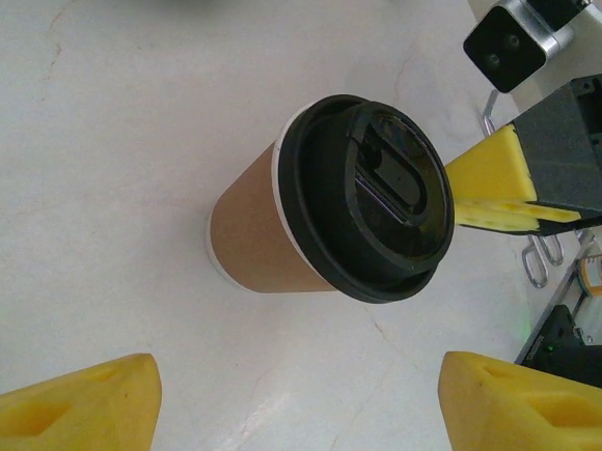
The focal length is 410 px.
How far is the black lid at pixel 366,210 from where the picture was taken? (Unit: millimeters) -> 153 mm
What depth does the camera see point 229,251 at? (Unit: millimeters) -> 206 mm
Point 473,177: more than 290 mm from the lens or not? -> No
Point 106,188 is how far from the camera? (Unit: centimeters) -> 20.1 cm
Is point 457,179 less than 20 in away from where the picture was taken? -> Yes
